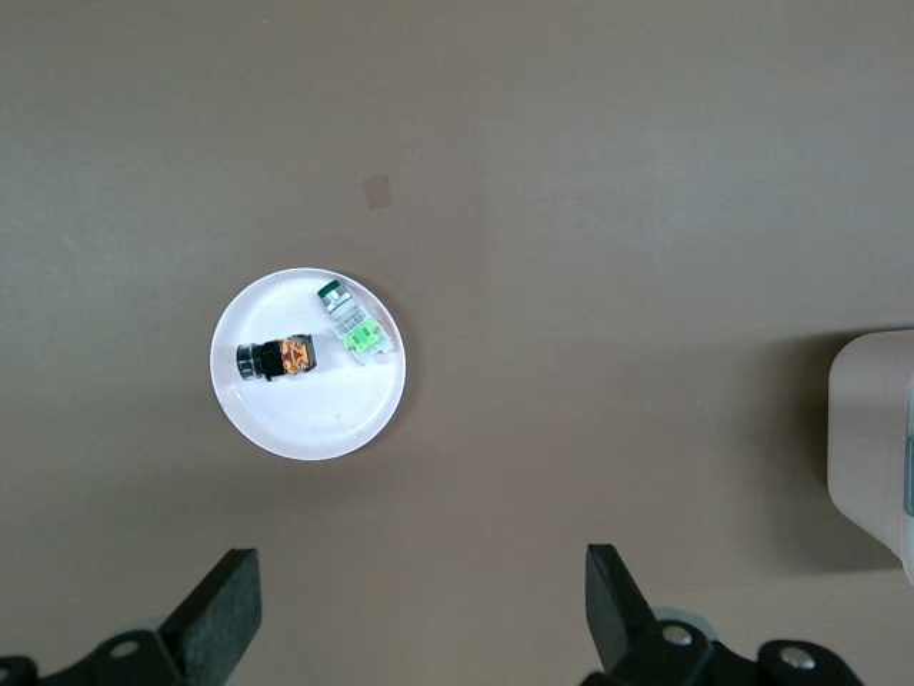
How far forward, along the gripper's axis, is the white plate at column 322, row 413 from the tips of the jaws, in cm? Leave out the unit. 38.2
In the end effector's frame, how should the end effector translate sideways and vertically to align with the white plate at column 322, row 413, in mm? left 129, down 35
